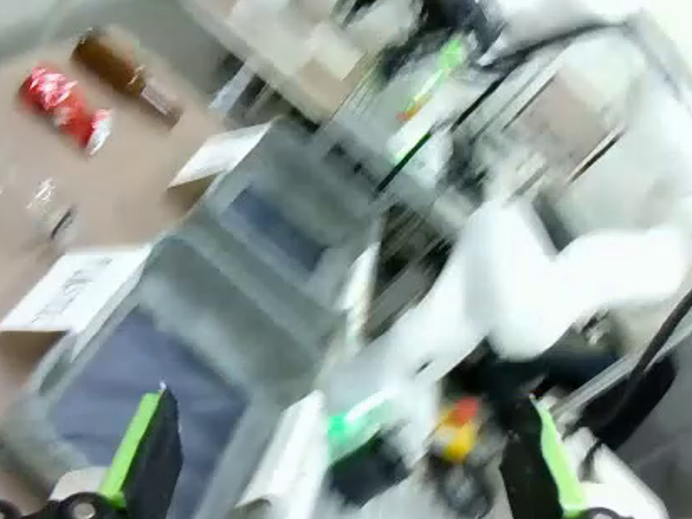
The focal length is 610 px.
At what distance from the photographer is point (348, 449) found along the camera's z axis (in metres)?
0.791

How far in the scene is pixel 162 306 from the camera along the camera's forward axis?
688 mm

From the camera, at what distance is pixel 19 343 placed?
1.802ft

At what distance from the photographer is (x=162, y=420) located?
0.402 ft

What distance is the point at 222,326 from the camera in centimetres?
70.4

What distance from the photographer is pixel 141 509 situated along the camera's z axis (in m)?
0.100

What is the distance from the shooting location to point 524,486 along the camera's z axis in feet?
0.381
